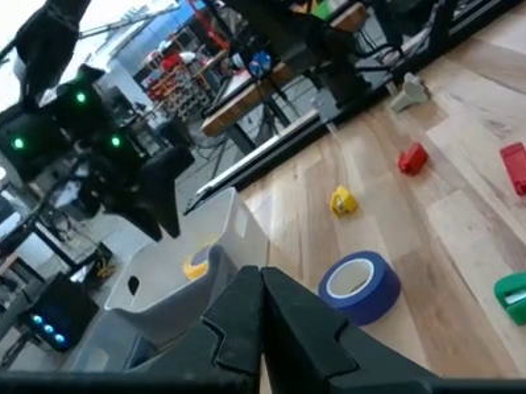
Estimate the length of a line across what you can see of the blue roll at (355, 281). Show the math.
Real size ≈ 6.0 cm
Edge pixels: (337, 263), (386, 312)
Size in pixels = √((386 - 337)² + (312 - 263)²) = 69 px
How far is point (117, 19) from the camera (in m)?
4.66
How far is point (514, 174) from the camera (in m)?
0.33
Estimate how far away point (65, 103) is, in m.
0.45
